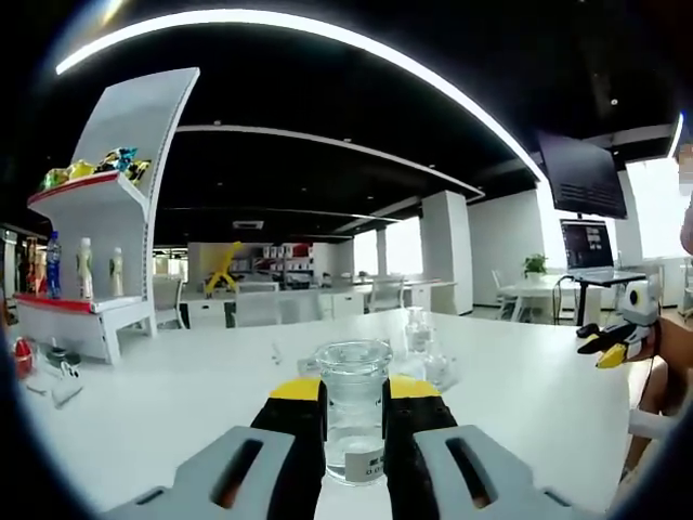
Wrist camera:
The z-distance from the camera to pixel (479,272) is 4.91 m.
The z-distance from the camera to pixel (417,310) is 0.45 m.
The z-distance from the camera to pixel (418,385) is 0.09 m.
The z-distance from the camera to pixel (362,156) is 3.30 m.
